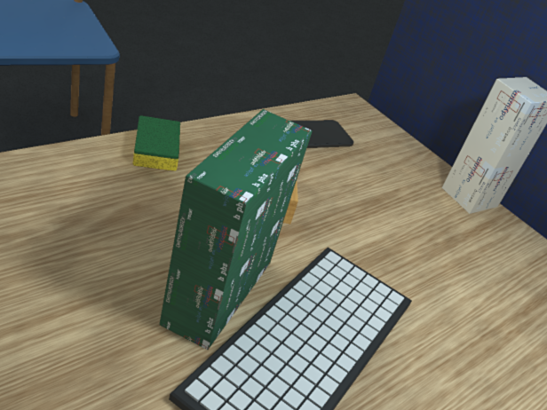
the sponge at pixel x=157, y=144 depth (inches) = 33
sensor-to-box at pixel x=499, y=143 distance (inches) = 34
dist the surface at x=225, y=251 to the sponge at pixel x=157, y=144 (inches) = 14
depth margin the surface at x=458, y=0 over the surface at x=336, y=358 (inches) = 16
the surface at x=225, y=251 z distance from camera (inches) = 21
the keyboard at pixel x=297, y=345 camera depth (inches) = 25
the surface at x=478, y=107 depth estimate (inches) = 42
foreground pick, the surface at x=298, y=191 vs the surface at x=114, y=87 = surface at x=298, y=191
